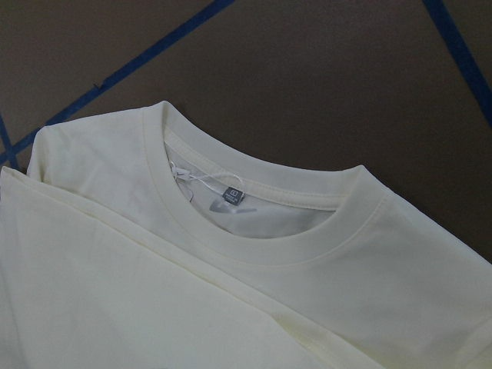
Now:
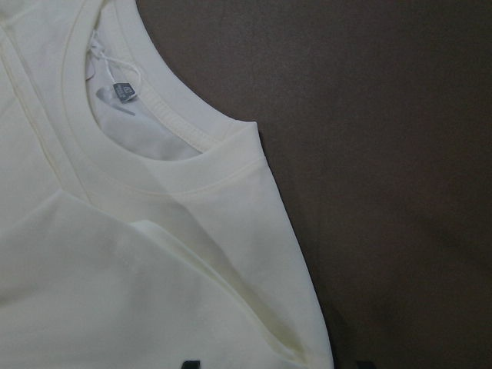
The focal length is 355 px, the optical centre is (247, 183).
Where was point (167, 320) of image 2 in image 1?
[129, 328]
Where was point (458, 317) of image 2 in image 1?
out of view
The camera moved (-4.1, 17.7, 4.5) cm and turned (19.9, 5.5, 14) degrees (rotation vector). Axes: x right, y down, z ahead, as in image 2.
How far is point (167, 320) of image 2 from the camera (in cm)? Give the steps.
Same point in image 1: (129, 328)
Lens distortion: small
With the camera's turn undone = (129, 328) rotated by (-19.9, -5.5, -14) degrees = (121, 554)
Shift in y = 554 - 320 = 234 px
Pixels from centre = 554 - 183 = 371 px
Depth = (focal length · move down - pixels from centre · move ahead) / shift = (355 · 17.7 - 371 · 4.5) / 234 = (6283.5 - 1669.5) / 234 = 4614 / 234 = 19.7 cm
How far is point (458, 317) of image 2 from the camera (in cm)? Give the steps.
Same point in image 1: out of view, so can't triangulate
Depth by eye ≈ 16.1 cm
